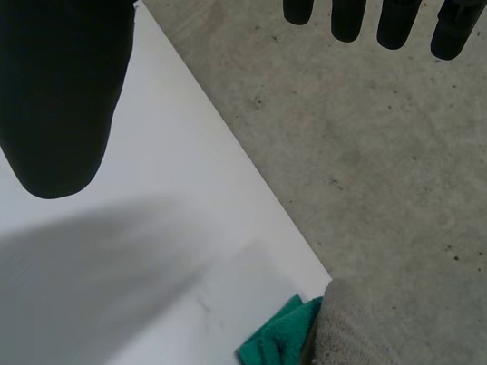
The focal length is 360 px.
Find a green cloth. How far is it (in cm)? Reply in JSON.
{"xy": [275, 347], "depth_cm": 27.6}
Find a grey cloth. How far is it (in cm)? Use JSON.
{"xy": [356, 343], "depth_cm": 26.7}
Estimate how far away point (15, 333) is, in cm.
16.7
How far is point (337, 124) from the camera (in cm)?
64.5
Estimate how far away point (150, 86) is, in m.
0.470
